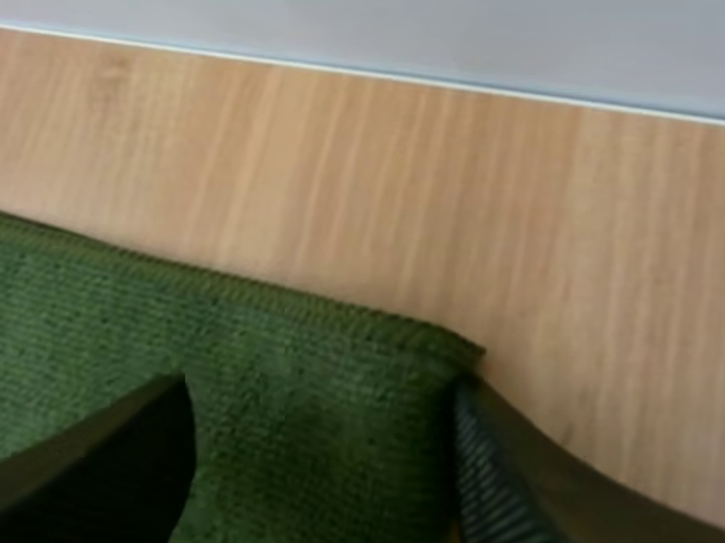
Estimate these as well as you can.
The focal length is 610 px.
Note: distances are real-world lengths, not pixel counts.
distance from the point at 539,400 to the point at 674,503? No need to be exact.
Approximately 3 centimeters.
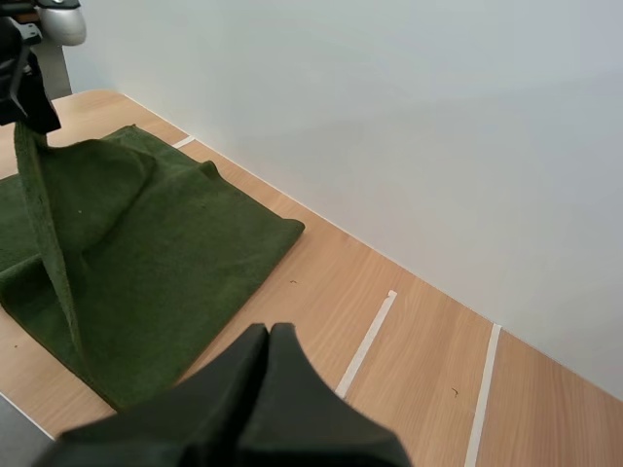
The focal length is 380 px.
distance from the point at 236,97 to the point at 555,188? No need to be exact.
Approximately 47 centimeters.
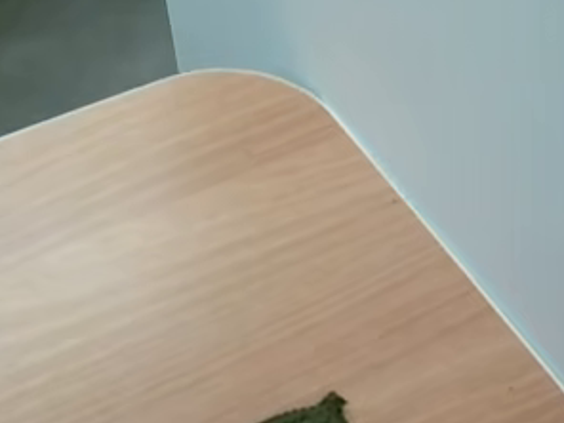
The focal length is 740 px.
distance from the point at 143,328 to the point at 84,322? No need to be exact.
Approximately 2 centimeters.
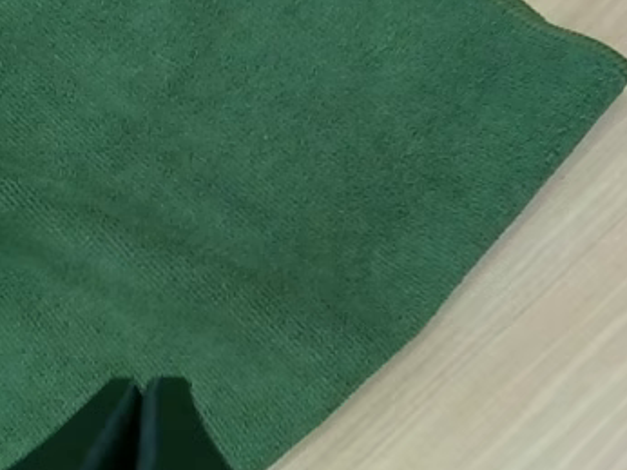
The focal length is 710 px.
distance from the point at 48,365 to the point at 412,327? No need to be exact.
Approximately 15 centimeters.
